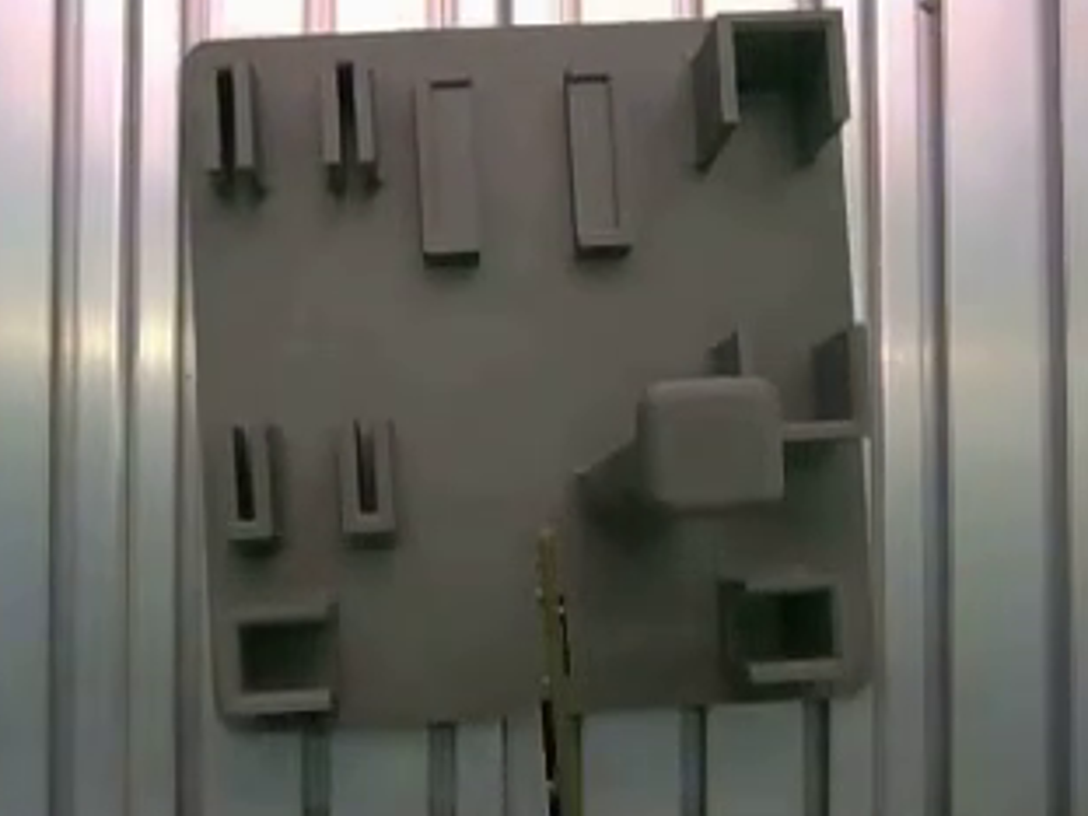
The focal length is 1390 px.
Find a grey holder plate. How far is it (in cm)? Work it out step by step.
Position in the image: (519, 274)
Edges: (201, 389), (865, 352)
Size in the image = √((865 − 201)² + (389 − 352)²) = 665 px
Actual size ≈ 20.1 cm
Depth = focal length × actual size ÷ size in the image = 1390 × 20.1 ÷ 665 = 42.0 cm
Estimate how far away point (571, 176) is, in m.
0.431
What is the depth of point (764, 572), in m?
0.436
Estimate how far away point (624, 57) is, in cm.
43.9
